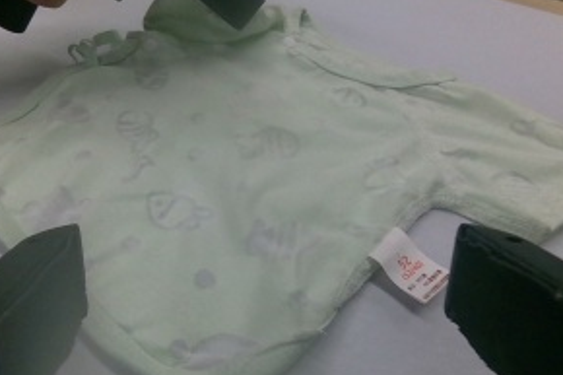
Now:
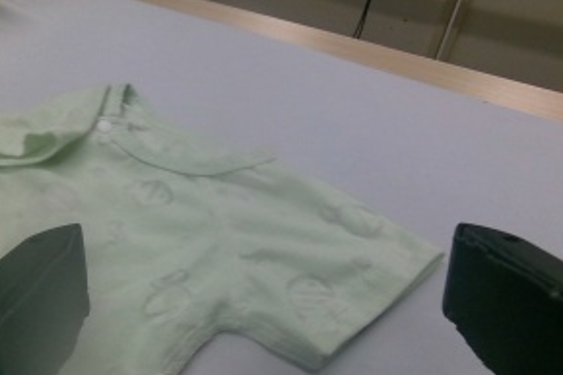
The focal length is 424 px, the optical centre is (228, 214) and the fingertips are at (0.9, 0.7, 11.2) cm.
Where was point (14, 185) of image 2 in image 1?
[218, 82]
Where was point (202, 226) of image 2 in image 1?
[399, 127]
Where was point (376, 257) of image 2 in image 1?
out of view
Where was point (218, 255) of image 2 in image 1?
[421, 149]
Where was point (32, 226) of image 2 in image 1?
[244, 114]
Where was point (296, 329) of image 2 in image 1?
[513, 208]
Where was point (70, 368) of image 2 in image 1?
[311, 216]
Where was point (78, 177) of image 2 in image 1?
[274, 81]
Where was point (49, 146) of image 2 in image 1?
[240, 54]
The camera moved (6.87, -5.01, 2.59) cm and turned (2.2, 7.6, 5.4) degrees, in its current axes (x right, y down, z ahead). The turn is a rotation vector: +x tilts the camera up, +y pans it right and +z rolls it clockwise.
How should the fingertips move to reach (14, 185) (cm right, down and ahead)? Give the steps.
In image 1: (218, 82)
Lens distortion: small
Without the rotation = (218, 82) rotated by (-2.2, -7.6, -5.4) degrees = (150, 102)
Shift in x = 150 - 14 = 136 px
Pixels from centre = 150 - 228 = -78 px
Depth = (focal length × move right - pixels from centre × move ahead) / shift = (424 × 6.87 - (-78) × 2.59) / 136 = (2912.88 - (-202.02)) / 136 = 3114.9 / 136 = 22.9 cm
Right of the camera = (x - centre x) × depth / focal length = (14 - 228) × 22.9 / 424 = -11.6 cm
Down from the camera = (y - centre y) × depth / focal length = (185 - 214) × 22.9 / 424 = -1.6 cm
Offset = (right, down, depth) - fingertips = (-11.6, -1.6, 22.9) - (0.9, 0.7, 11.2) = (-12.5, -2.3, 11.7) cm
Between the fingers? no
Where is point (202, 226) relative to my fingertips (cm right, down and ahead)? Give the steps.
In image 1: (399, 127)
Lens distortion: small
Without the rotation = (399, 127) rotated by (-2.2, -7.6, -5.4) degrees = (328, 135)
Shift in x = 328 - 202 = 126 px
Pixels from centre = 328 - 228 = 100 px
Depth = (focal length × move right - pixels from centre × move ahead) / shift = (424 × 6.87 - 100 × 2.59) / 126 = (2912.88 - 259) / 126 = 2653.88 / 126 = 21.1 cm
Right of the camera = (x - centre x) × depth / focal length = (202 - 228) × 21.1 / 424 = -1.3 cm
Down from the camera = (y - centre y) × depth / focal length = (226 - 214) × 21.1 / 424 = 0.6 cm
Offset = (right, down, depth) - fingertips = (-1.3, 0.6, 21.1) - (0.9, 0.7, 11.2) = (-2.2, -0.1, 9.9) cm
Between the fingers? no
